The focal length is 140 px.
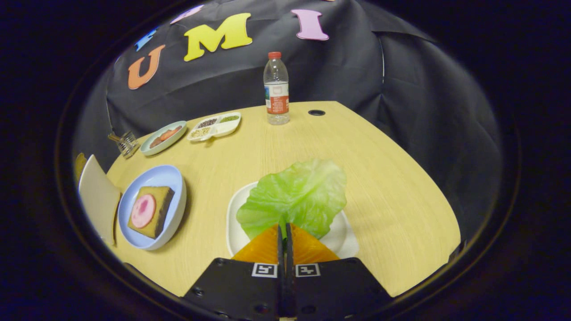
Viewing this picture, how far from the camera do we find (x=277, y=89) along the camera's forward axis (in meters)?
0.304

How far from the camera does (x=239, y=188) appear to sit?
21.7cm

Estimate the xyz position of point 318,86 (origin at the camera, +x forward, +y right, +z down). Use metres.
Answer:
(0.629, 0.148, -0.458)

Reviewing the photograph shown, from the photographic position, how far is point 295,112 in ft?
1.479

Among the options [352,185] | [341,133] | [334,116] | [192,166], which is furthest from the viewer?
[334,116]

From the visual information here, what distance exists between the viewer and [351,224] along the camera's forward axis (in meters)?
0.155

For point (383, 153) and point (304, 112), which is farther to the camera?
point (304, 112)

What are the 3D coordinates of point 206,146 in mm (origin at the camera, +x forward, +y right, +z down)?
(332, -220, -53)

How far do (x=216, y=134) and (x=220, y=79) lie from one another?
1.382 ft

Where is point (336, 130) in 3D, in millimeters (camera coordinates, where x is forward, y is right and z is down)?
(348, 120, -100)

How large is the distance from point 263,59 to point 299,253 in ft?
2.476

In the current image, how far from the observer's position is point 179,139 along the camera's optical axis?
1.275 ft

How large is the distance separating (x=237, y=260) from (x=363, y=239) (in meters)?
0.145

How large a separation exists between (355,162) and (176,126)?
0.633 meters

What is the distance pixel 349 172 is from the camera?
0.769ft

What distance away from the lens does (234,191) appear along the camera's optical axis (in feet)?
0.697

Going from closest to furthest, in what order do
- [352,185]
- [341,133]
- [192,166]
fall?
1. [352,185]
2. [192,166]
3. [341,133]

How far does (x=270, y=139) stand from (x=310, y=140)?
93mm

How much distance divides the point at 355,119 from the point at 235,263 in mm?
474

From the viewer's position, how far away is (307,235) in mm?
114

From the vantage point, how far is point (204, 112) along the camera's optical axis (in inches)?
23.39

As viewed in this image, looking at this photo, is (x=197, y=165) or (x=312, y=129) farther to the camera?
(x=312, y=129)

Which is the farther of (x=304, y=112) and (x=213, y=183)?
(x=304, y=112)
